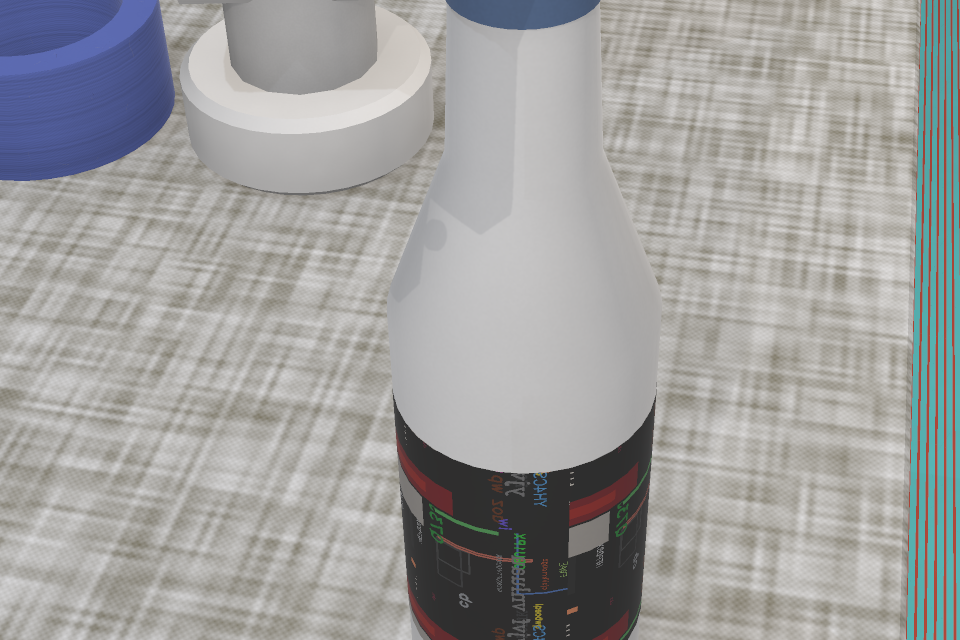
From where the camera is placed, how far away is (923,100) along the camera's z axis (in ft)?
6.955

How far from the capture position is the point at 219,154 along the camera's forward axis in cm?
60.6

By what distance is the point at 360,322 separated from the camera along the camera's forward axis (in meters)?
0.552

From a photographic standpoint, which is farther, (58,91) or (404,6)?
(404,6)

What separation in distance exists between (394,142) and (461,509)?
11.06 inches

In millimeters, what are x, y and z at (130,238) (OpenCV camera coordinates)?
(-130, -30, 591)

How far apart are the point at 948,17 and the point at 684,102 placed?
1.767 meters

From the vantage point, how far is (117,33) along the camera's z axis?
611 mm

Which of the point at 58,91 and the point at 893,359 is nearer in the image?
the point at 893,359

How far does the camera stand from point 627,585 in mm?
381

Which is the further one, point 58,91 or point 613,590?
point 58,91

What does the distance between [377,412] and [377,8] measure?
8.03 inches

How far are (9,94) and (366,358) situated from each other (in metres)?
0.179

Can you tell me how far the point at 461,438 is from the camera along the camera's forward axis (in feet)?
1.100

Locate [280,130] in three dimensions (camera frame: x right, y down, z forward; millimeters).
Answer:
(-74, -70, 587)

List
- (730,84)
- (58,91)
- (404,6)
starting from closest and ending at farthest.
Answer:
(58,91) < (730,84) < (404,6)

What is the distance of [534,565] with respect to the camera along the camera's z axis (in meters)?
0.357

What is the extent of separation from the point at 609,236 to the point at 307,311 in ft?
0.833

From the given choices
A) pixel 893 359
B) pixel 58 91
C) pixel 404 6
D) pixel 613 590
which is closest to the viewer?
pixel 613 590

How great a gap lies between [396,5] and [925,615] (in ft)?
3.176

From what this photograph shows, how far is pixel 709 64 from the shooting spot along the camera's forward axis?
67.5cm

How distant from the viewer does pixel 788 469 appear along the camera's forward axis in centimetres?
49.5

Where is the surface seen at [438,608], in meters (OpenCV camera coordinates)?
(-0.010, 0.069, 0.380)
